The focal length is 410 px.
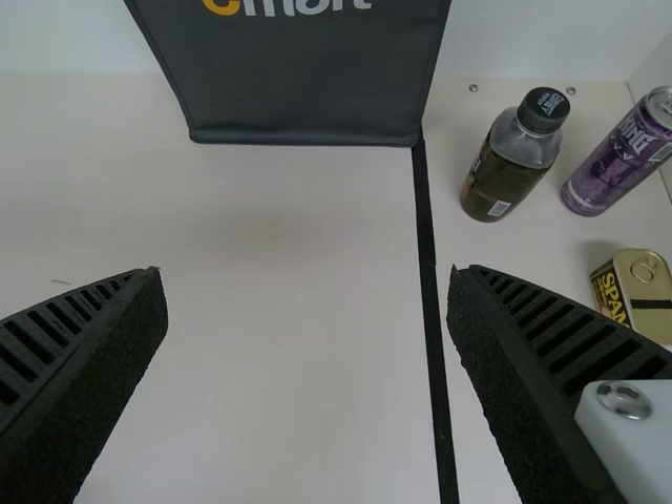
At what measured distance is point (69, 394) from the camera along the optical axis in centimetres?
7.0

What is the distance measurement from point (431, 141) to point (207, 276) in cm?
33.3

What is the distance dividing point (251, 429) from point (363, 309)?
0.165m

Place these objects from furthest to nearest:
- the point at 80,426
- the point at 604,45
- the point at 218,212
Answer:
the point at 604,45
the point at 218,212
the point at 80,426

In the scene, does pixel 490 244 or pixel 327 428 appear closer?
pixel 327 428

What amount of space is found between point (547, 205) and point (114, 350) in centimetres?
52.9

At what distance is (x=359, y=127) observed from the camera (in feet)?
1.706

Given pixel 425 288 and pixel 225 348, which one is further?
pixel 425 288

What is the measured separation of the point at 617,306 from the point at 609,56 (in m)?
0.373

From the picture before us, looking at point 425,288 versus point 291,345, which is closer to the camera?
point 291,345

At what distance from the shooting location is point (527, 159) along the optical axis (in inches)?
15.18

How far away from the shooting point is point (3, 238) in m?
0.480

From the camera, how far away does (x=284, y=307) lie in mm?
449

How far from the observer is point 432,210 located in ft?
1.649

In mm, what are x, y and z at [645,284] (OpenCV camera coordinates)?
(316, 33, 417)

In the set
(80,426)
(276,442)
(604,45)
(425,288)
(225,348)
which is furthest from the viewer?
(604,45)

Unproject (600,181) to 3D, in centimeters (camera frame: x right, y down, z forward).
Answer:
(29.1, -7.8, 45.1)

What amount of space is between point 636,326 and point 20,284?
65.1cm

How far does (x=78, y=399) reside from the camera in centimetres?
7.3

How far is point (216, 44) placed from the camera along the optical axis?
1.348ft

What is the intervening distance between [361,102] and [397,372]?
306 millimetres

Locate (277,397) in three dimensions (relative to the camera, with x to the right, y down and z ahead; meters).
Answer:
(-0.059, 0.145, 0.410)

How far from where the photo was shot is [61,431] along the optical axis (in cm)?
6.8
